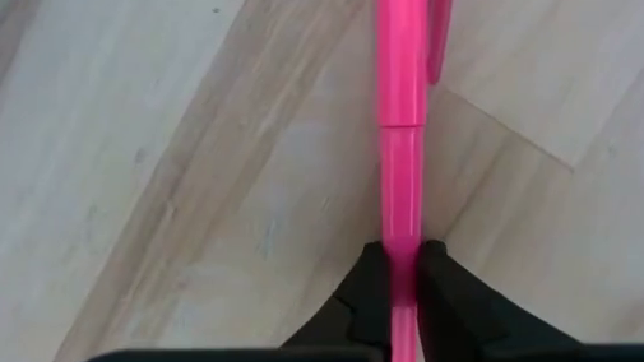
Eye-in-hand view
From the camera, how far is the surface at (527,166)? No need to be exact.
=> About 3 in from the camera.
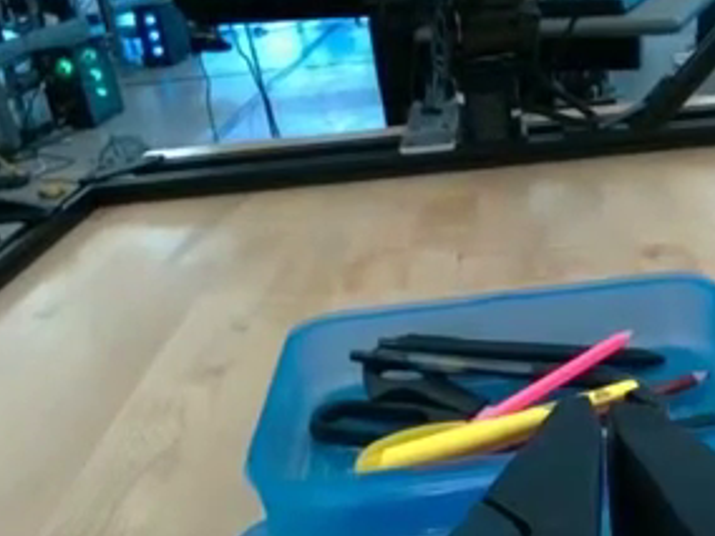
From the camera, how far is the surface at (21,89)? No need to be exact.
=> About 183 in from the camera.
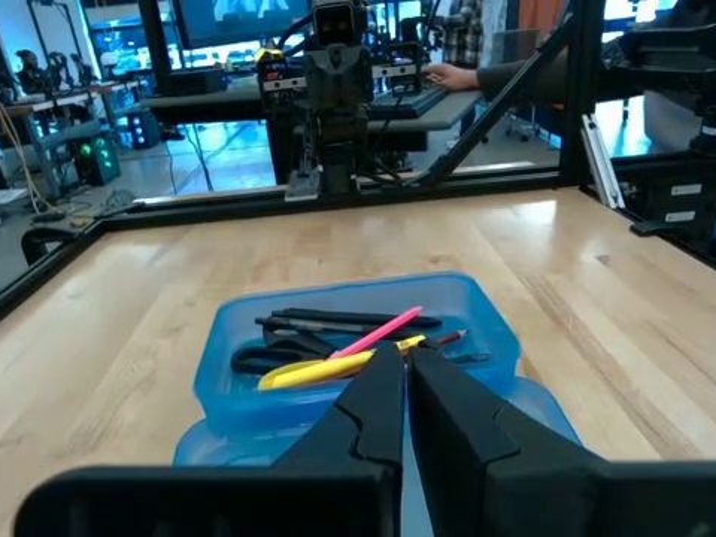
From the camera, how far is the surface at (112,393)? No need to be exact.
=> About 15 in from the camera.
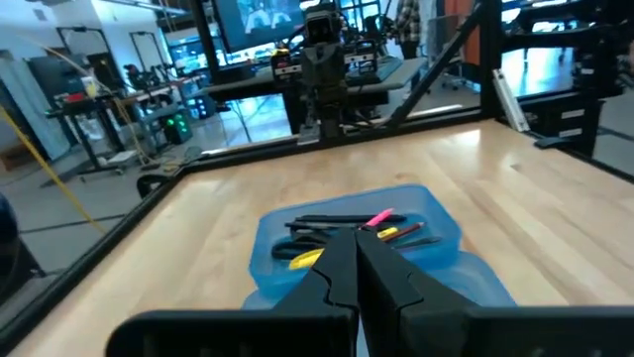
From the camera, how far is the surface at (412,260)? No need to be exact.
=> About 12 in from the camera.
